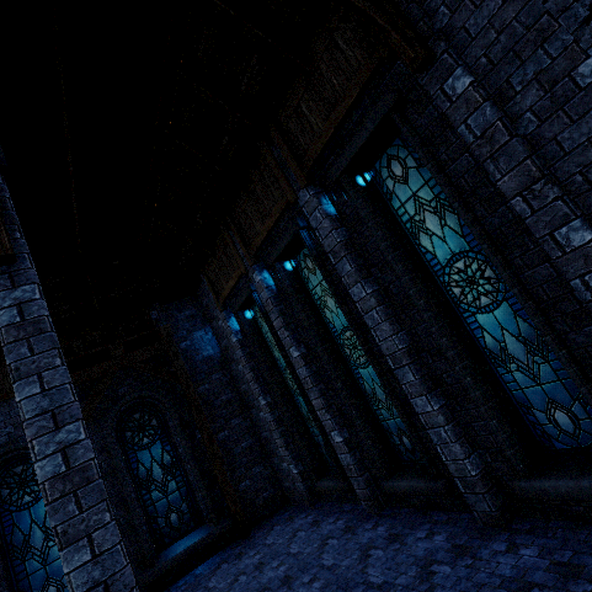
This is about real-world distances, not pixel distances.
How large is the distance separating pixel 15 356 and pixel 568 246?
562 centimetres

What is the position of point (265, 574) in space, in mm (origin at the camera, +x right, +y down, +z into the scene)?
(-626, 5398, 8034)

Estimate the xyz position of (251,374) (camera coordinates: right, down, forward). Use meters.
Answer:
(-1.29, 2.20, 11.30)

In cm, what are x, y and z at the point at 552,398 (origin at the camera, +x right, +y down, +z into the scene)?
(310, 122, 501)

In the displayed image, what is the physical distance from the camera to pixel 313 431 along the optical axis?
1037 centimetres

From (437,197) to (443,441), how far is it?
3523 millimetres

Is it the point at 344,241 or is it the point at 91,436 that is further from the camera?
the point at 91,436

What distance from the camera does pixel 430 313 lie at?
225 inches

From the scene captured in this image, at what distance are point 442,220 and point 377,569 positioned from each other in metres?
5.22

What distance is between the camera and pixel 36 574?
9.49 metres

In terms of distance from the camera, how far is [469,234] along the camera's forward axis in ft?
16.9

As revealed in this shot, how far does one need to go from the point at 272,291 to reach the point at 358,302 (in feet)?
9.88

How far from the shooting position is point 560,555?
4.62 meters

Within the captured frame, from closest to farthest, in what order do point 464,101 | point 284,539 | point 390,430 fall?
point 464,101
point 390,430
point 284,539

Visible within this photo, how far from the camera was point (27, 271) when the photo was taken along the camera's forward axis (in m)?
4.38

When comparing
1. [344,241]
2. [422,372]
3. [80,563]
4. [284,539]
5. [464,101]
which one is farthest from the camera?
[284,539]

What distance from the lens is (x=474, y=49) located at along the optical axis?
3.95 m

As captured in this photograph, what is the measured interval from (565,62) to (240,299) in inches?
333

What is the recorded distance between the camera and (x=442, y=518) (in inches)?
263

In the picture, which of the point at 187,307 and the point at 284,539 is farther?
the point at 187,307

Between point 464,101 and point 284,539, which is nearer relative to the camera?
point 464,101

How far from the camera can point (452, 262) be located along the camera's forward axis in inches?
216

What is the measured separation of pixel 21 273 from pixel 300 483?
8807mm
